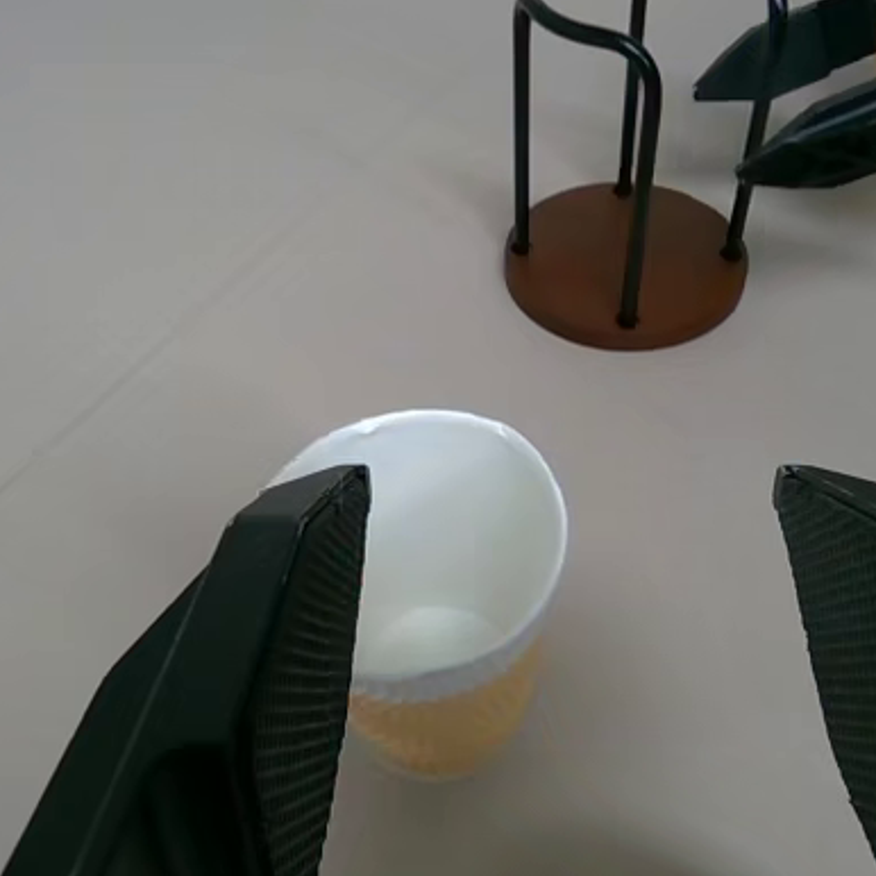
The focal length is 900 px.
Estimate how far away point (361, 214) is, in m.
0.401
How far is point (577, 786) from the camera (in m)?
0.236
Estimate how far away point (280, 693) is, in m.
0.067
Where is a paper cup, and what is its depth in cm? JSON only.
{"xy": [425, 677], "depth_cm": 17.7}
